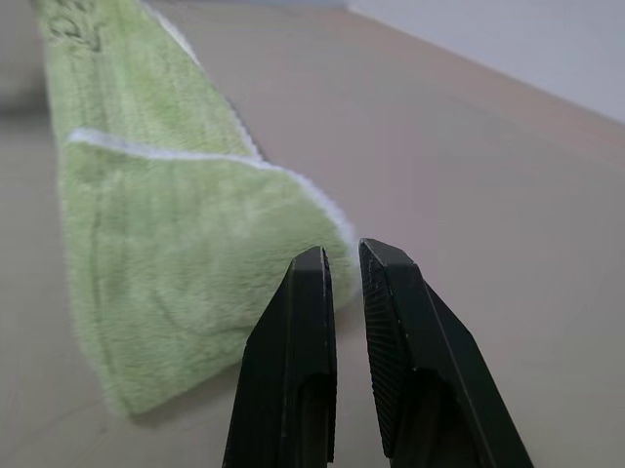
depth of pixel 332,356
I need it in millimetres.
61 mm
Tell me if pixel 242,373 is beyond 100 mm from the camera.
nope
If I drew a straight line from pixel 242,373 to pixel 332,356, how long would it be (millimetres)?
15 mm
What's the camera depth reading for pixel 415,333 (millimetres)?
64 mm
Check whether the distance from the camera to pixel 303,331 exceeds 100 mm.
nope
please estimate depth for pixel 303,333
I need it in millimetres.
64 mm
